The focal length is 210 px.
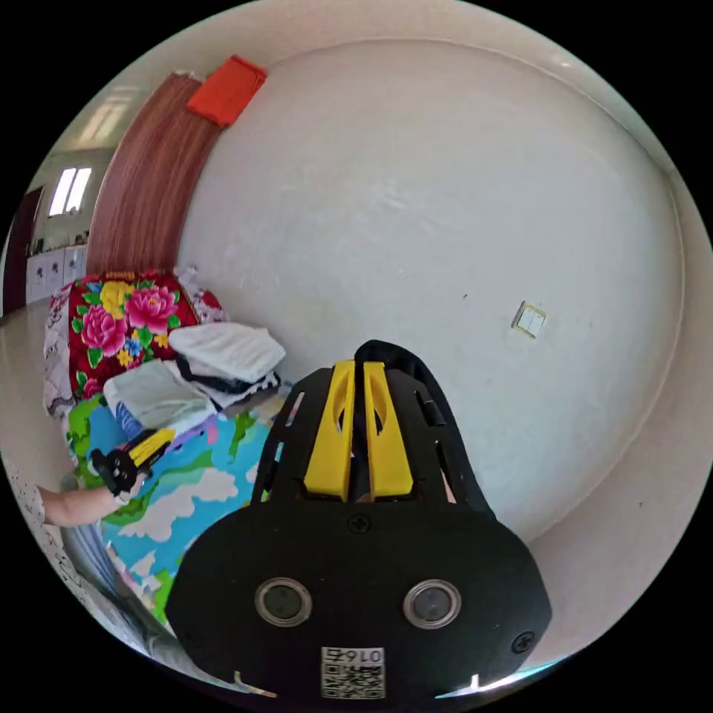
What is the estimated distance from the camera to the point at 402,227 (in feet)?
2.432

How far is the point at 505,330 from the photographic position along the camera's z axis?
2.373 ft

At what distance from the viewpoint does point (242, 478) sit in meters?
0.587

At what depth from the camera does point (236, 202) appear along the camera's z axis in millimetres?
941

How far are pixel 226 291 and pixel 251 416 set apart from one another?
0.836m

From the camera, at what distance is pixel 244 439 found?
0.731m

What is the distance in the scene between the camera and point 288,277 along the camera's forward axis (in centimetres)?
97.1

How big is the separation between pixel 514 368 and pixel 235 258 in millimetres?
1590

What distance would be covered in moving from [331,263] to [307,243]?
173mm

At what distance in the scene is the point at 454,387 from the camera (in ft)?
2.814

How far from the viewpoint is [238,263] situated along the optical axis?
1.054m

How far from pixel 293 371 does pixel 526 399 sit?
1.180 m

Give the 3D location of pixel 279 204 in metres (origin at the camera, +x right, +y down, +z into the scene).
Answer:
(-0.417, -0.818, 0.866)

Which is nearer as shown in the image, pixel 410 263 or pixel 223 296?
pixel 410 263

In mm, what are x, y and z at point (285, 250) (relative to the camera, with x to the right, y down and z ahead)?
(-373, -558, 933)

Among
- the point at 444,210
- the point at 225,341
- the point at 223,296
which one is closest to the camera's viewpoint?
the point at 444,210

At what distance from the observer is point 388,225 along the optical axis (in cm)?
75.5

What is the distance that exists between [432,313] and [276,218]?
91.8cm

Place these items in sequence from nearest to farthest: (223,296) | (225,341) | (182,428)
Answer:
(182,428)
(225,341)
(223,296)

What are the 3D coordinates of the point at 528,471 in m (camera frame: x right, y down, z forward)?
(0.924, 0.598, 0.827)

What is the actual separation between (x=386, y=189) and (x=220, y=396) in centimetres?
110.0

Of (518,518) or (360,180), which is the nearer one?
(360,180)
